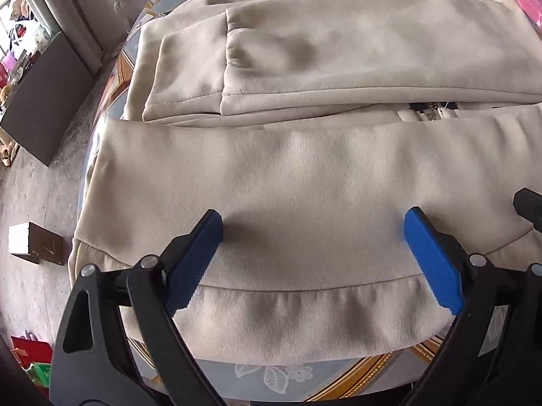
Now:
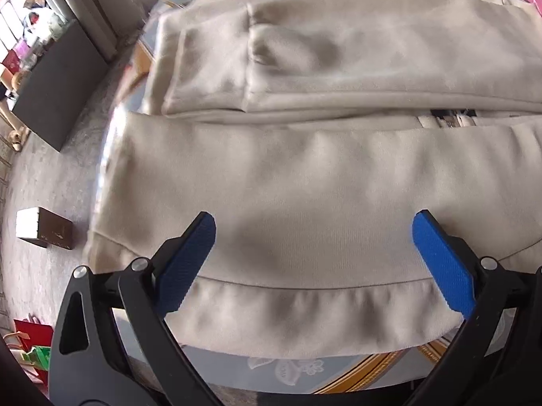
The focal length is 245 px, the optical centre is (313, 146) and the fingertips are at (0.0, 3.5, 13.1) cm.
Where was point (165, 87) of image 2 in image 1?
[145, 94]
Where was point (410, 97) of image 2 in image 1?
[388, 92]
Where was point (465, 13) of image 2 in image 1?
[443, 9]
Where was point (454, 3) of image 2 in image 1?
[432, 0]
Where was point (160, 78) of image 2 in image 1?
[140, 85]
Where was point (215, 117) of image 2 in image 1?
[192, 121]
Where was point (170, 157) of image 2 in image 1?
[148, 161]
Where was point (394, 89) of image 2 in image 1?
[371, 85]
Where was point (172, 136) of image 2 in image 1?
[151, 141]
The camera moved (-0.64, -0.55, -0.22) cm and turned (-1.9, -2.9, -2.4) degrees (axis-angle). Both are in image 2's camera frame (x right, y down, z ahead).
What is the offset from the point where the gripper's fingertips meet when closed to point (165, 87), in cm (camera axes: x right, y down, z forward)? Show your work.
Same point in image 1: (145, 94)
Lens distortion: too large to triangulate
Estimated depth ≈ 16.3 cm
Right of the camera ≈ -11.6 cm
Down from the camera ≈ -4.6 cm
Offset = (right, down, depth) - fingertips = (-11.6, -4.6, 16.3) - (0.0, 3.5, 13.1) = (-11.6, -8.1, 3.2) cm
Would the fingertips close on that exact spot? no
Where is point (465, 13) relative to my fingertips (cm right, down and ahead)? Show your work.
Same point in image 1: (443, 9)
Lens distortion: too large to triangulate
Estimated depth ≈ 20.3 cm
Right of the camera ≈ 16.9 cm
Down from the camera ≈ -14.8 cm
Offset = (right, down, depth) - fingertips = (16.9, -14.8, 20.3) - (0.0, 3.5, 13.1) = (16.9, -18.3, 7.2) cm
Would the fingertips close on that exact spot? no
